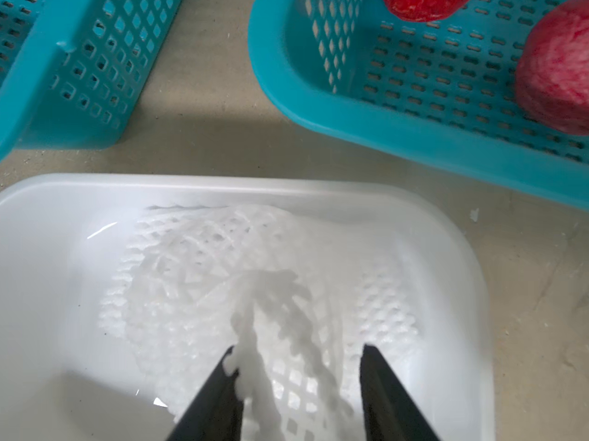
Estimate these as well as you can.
L/R offset from the fingertips to the white tray at pixel 34,387 ... 15.0cm to the left
forward reach from the fingertips to the white tray at pixel 34,387 ... 4.5cm
gripper advance to level with the teal basket at pixel 408,88 ... 15.6cm
wrist frame vert delta from the tool axis to the white tray at pixel 34,387 ... 8.3cm down
the teal basket at pixel 408,88 above/below tool axis (wrist cam) ... 5.0cm up
